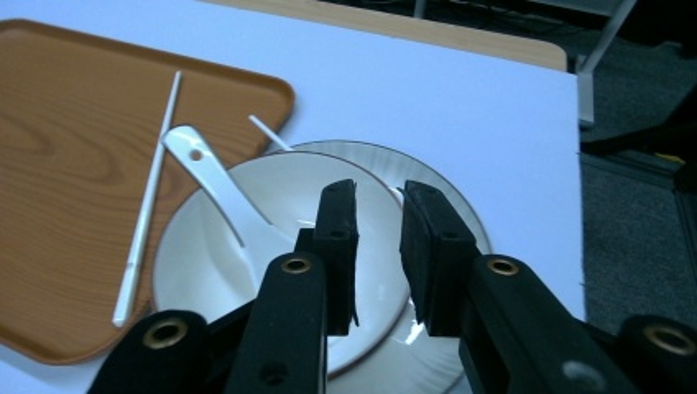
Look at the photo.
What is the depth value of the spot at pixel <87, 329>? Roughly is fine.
204 mm.
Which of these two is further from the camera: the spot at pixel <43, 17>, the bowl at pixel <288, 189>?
The spot at pixel <43, 17>.
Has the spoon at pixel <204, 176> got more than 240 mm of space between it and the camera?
No.
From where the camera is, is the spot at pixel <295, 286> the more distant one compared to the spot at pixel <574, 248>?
No.
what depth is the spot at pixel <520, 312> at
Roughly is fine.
58 mm.
